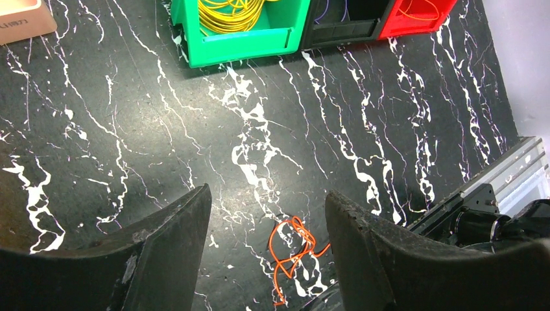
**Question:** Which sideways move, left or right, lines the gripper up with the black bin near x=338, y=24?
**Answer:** right

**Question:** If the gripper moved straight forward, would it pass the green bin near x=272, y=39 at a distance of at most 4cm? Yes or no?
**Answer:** Yes

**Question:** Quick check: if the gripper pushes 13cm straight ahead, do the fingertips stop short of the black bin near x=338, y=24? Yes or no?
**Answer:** Yes

